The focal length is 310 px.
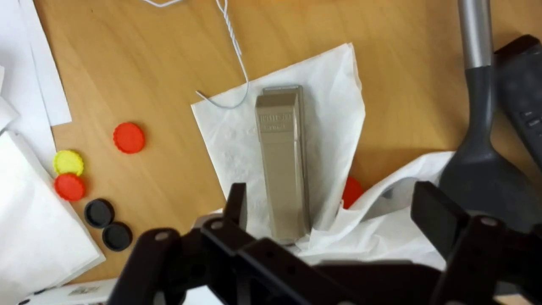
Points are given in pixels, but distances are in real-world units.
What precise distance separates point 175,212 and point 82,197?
0.348ft

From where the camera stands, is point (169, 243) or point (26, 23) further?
point (26, 23)

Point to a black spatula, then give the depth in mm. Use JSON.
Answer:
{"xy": [482, 170], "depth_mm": 271}

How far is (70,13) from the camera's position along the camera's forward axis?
12.19 inches

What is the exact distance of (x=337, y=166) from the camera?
276 millimetres

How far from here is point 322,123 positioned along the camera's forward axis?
283mm

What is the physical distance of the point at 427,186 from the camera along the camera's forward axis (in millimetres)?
148

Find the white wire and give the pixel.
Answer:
(236, 44)

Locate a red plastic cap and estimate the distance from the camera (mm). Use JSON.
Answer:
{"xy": [128, 138], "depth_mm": 319}

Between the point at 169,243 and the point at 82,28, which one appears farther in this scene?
the point at 82,28

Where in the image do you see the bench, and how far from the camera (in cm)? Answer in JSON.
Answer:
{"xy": [160, 64], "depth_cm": 30.6}

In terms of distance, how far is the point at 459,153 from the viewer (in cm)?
27.7

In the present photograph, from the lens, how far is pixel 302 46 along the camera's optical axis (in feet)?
0.934

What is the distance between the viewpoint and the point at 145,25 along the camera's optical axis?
0.301 metres

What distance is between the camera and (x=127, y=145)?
321 millimetres

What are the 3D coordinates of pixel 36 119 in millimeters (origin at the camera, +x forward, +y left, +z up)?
(334, 254, 38)

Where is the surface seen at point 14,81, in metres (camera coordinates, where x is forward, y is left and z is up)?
(0.330, 0.274, 0.077)

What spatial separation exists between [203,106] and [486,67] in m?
0.244

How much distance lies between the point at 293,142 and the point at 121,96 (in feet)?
0.629

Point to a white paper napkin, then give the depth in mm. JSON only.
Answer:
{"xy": [332, 122], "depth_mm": 275}

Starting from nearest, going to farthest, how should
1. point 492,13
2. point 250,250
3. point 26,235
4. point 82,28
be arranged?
point 250,250, point 492,13, point 82,28, point 26,235

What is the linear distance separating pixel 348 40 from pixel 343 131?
0.083 metres
